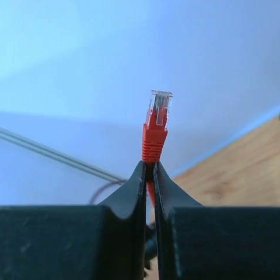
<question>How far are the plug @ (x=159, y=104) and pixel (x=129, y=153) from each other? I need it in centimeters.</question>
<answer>79.1 centimeters.</answer>
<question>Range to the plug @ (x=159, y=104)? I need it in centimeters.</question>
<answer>12.1 centimeters.</answer>
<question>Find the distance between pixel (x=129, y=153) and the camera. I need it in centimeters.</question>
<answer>90.7 centimeters.</answer>
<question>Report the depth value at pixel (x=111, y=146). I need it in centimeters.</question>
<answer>89.0 centimeters.</answer>
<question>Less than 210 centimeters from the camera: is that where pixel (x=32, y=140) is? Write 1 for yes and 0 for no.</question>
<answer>1</answer>
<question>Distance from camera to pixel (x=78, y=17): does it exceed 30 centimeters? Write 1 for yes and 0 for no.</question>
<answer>1</answer>
